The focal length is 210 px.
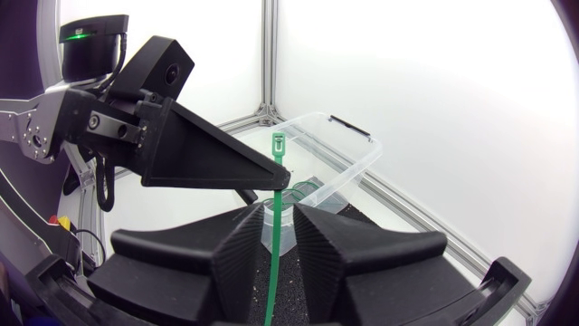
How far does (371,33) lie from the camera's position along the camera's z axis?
397 millimetres

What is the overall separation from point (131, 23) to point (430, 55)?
750 millimetres

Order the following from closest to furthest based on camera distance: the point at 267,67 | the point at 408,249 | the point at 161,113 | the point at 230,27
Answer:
the point at 408,249, the point at 161,113, the point at 230,27, the point at 267,67

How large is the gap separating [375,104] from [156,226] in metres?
0.615

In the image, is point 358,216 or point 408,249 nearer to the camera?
point 408,249

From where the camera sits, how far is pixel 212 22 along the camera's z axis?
1.735ft

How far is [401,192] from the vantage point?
472 mm

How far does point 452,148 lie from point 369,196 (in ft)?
0.850

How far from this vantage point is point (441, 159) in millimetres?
364

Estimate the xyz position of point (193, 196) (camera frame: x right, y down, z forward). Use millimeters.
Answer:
(-230, 115, 497)

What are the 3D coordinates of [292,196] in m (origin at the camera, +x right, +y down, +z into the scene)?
(0.028, 0.105, 0.494)

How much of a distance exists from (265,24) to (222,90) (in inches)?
11.03

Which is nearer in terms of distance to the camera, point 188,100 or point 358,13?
point 358,13

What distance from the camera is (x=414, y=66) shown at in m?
0.347

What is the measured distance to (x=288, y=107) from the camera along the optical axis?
29.87 inches

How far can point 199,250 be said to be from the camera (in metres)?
0.042

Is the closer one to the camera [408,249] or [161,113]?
[408,249]

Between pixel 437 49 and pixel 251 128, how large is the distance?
678mm

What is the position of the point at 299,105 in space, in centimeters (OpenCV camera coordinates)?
(6.6, -16.5, 70.1)

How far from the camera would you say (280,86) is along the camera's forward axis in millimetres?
751

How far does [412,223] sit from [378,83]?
0.360 metres

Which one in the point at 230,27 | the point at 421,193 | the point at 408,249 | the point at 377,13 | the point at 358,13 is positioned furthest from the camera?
the point at 230,27

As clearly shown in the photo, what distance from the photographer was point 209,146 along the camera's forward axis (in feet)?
0.417
